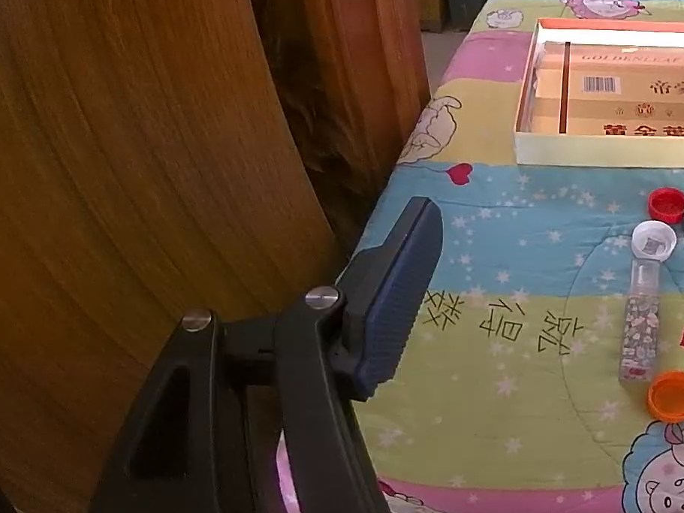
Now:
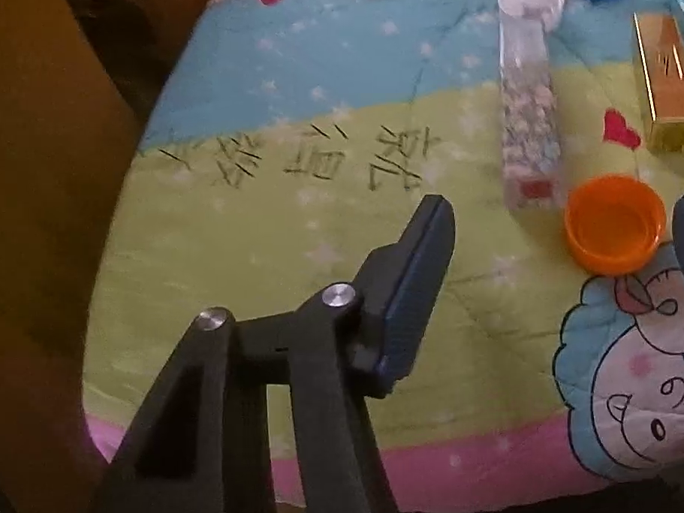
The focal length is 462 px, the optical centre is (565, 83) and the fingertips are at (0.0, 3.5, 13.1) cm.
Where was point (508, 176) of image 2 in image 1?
[624, 364]
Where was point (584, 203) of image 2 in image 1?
[661, 384]
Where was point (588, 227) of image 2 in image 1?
[660, 396]
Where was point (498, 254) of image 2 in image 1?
[608, 401]
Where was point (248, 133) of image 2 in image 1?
[451, 293]
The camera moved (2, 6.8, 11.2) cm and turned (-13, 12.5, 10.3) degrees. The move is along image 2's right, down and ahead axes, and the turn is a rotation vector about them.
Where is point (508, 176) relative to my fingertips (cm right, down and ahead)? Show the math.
In image 1: (624, 364)
Lens distortion: too large to triangulate
Depth: about 13.4 cm
Right of the camera = (x - centre x) * depth / focal length = (508 - 565) * 13.4 / 462 = -1.7 cm
Down from the camera = (y - centre y) * depth / focal length = (176 - 83) * 13.4 / 462 = 2.7 cm
Offset = (right, down, depth) - fingertips = (-1.7, 2.7, 13.4) - (0.0, 3.5, 13.1) = (-1.7, -0.8, 0.3) cm
Between the fingers? maybe
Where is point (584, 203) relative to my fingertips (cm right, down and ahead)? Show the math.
In image 1: (661, 384)
Lens distortion: too large to triangulate
Depth: about 13.5 cm
Right of the camera = (x - centre x) * depth / focal length = (584 - 565) * 13.5 / 462 = 0.6 cm
Down from the camera = (y - centre y) * depth / focal length = (203 - 83) * 13.5 / 462 = 3.5 cm
Offset = (right, down, depth) - fingertips = (0.6, 3.5, 13.5) - (0.0, 3.5, 13.1) = (0.6, 0.0, 0.4) cm
Between the fingers? yes
